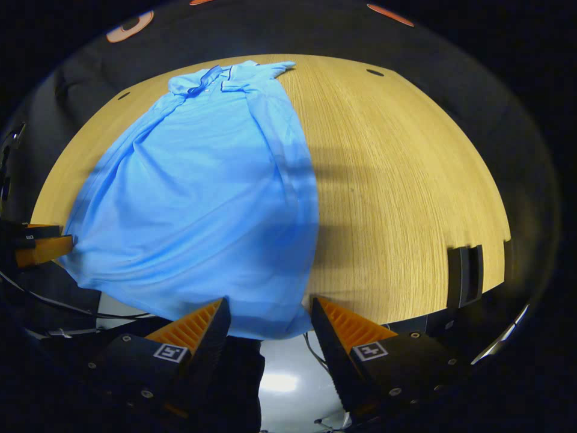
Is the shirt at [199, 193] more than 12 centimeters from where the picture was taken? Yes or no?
yes
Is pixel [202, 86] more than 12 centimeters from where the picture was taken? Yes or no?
yes
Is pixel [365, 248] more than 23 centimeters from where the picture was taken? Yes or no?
no
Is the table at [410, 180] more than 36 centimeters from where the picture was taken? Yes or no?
no
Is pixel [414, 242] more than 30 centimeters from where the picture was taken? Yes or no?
no
